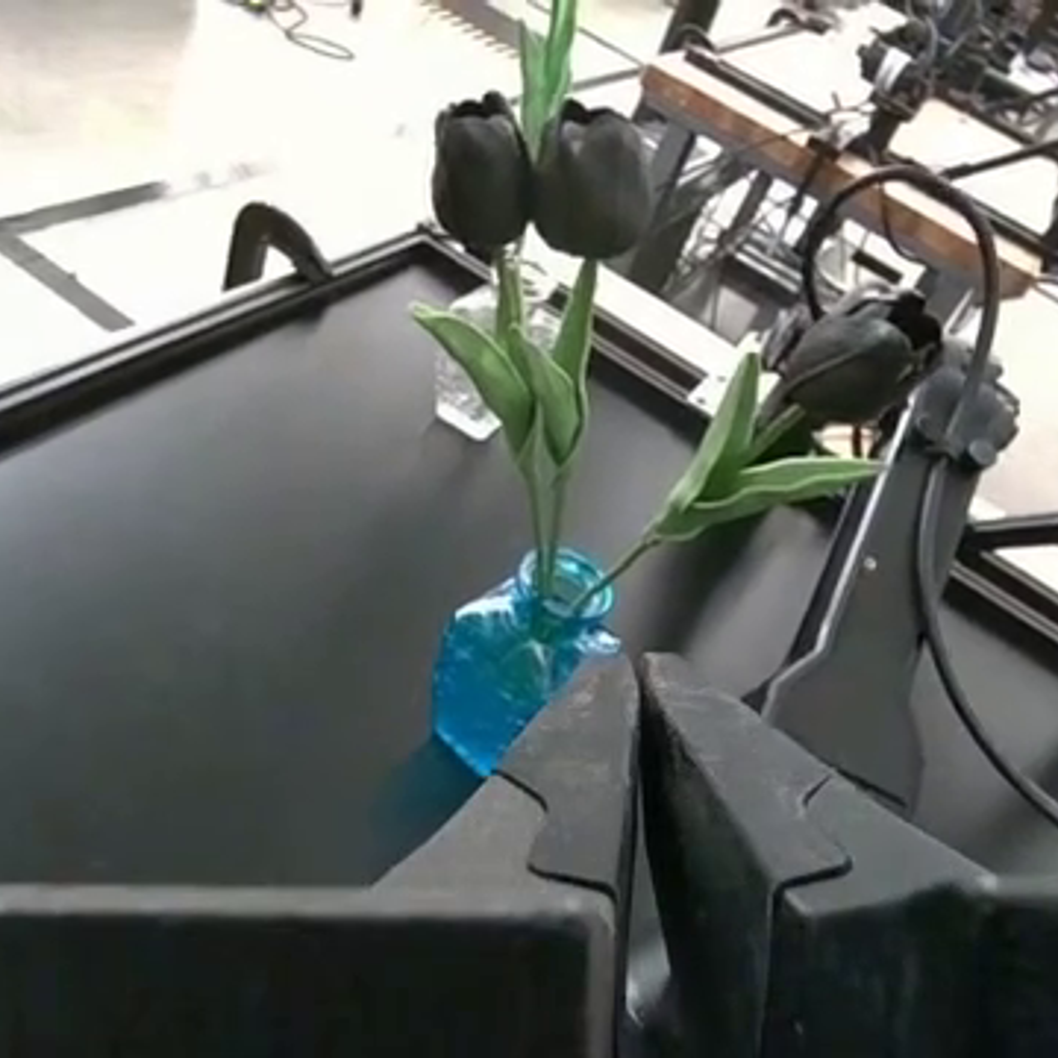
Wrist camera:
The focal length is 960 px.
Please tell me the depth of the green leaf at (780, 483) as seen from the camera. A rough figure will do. 329 mm
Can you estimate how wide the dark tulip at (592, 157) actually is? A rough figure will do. 34 mm
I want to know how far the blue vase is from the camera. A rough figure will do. 443 mm
